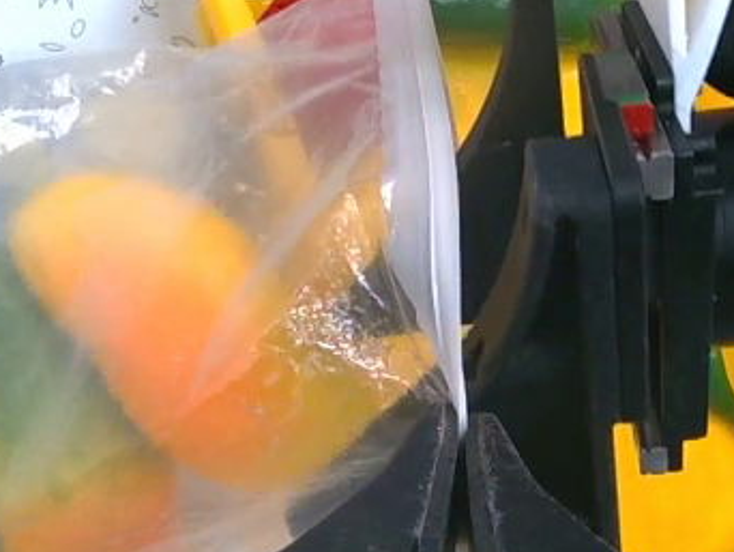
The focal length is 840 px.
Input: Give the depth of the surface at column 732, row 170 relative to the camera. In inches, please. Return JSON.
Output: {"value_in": 6.6}
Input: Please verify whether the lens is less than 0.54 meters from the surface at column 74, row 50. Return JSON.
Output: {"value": true}
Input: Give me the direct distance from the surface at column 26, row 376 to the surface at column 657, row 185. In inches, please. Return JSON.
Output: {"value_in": 8.0}
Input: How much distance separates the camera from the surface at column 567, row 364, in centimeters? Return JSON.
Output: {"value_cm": 14.9}
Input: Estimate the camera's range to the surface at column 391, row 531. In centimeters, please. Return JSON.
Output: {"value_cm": 8.8}
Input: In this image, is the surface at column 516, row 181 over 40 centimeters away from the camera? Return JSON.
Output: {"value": false}
